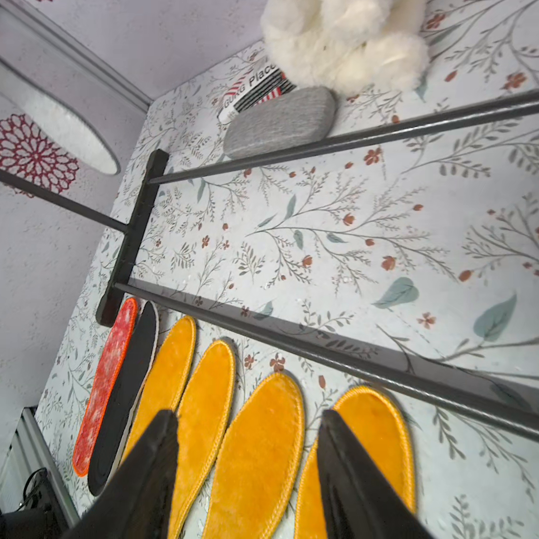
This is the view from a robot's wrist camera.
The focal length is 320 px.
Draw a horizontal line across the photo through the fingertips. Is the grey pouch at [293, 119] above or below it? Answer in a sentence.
In the photo, the grey pouch at [293, 119] is above the fingertips.
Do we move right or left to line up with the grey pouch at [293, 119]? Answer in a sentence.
The lateral correction needed for the grey pouch at [293, 119] is to the right.
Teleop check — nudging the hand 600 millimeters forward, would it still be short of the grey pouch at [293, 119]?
no
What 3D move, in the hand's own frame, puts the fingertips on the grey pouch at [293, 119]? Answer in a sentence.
It's 47 millimeters to the right, 49 millimeters up and 303 millimeters forward in the gripper's frame.
